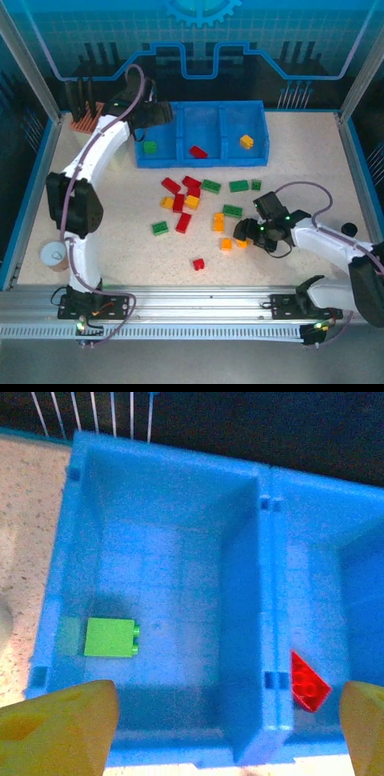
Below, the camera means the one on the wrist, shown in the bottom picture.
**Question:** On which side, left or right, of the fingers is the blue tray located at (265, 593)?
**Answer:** Right

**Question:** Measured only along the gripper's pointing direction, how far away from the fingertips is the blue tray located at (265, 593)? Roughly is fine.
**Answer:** 13 cm

